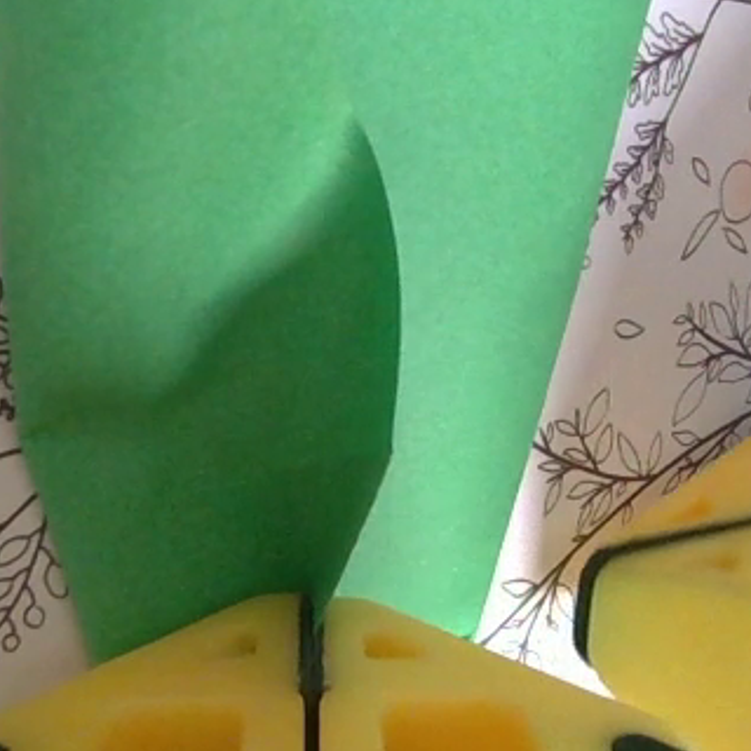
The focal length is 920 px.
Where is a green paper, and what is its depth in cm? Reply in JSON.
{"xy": [198, 235], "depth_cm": 7.5}
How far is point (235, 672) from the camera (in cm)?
7.4
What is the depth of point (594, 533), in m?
0.12
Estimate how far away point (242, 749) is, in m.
0.06
